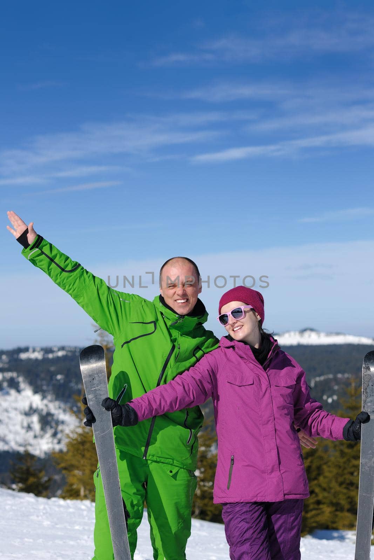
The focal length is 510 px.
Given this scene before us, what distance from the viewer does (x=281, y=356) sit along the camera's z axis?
2998 mm

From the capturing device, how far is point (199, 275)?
3.27 meters

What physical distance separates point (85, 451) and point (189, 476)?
18592 millimetres

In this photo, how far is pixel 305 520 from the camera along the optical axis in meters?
20.9

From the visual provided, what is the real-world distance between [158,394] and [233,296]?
709 millimetres

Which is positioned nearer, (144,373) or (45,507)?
(144,373)

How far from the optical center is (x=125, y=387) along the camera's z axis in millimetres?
3119

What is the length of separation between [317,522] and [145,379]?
71.6ft

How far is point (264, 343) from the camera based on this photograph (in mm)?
2959

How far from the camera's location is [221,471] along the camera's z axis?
2.83 metres

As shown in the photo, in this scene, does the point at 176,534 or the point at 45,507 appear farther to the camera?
the point at 45,507

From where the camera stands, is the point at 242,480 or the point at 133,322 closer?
the point at 242,480

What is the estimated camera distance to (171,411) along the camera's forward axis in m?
2.95

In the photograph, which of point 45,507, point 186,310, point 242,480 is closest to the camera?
point 242,480

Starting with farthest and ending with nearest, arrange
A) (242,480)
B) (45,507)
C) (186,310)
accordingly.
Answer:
(45,507) → (186,310) → (242,480)

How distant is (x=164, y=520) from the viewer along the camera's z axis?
3121 millimetres

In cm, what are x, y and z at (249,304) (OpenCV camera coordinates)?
(36, 14, 296)

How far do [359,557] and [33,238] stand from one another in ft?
9.10

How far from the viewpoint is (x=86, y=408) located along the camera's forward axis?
2877 mm

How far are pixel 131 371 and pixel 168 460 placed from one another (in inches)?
23.0

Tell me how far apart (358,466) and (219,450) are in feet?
72.4

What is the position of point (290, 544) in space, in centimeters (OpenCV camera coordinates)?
(55, 143, 274)

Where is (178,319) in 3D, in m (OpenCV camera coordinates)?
(-0.05, 0.25, 3.17)
